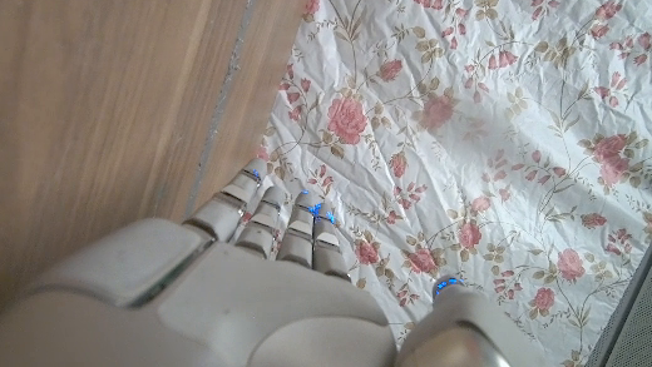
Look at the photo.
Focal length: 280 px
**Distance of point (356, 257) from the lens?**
About 0.570 m

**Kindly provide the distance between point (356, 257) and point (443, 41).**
About 0.412 m

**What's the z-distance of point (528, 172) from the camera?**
About 0.571 m

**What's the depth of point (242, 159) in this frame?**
About 0.434 m

